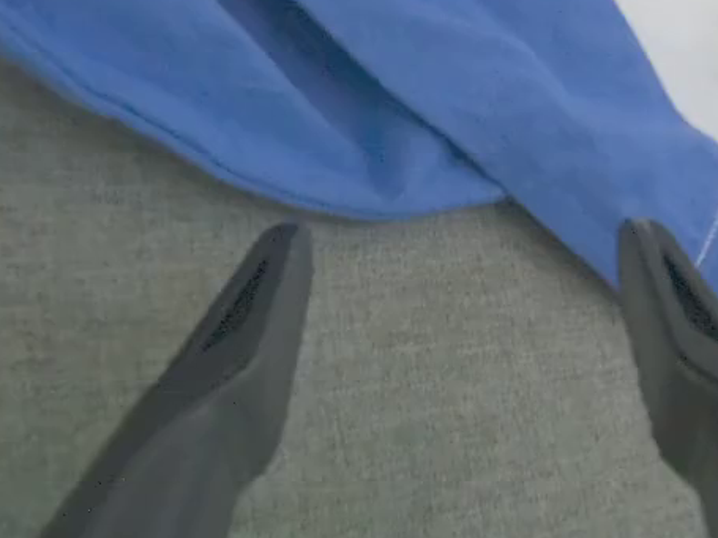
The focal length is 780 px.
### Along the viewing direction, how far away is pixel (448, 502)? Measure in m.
0.159 m.

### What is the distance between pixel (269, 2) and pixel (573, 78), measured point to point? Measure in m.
0.074 m.

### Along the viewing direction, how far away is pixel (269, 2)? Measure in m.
0.160 m.

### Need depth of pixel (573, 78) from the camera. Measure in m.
0.179 m.

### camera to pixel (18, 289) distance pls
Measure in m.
0.136 m.

